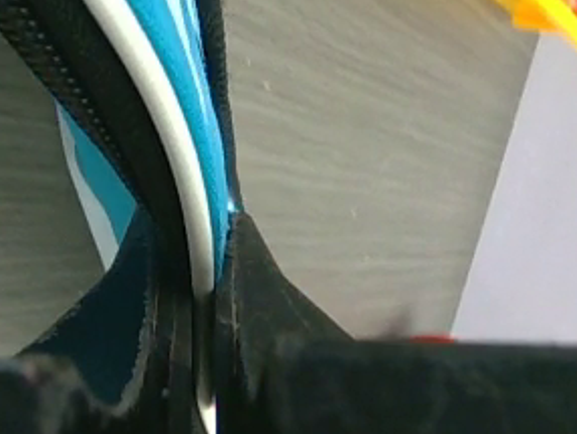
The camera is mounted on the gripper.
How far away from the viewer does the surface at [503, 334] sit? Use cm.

Along the camera's viewing axis, the surface at [503, 334] is 74.2 centimeters out.

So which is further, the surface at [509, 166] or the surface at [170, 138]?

Between the surface at [509, 166] and the surface at [170, 138], the more distant from the lens is the surface at [509, 166].

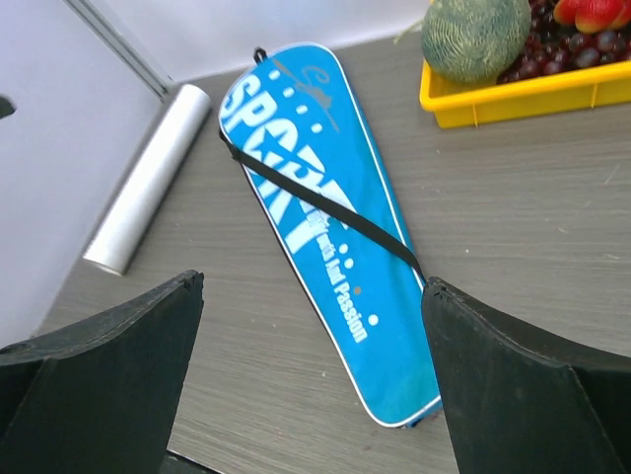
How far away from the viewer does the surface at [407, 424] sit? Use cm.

Along the camera's viewing axis, the surface at [407, 424] is 34.8 centimeters out.

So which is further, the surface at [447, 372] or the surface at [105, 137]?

Between the surface at [447, 372] and the surface at [105, 137], the more distant from the lens is the surface at [105, 137].

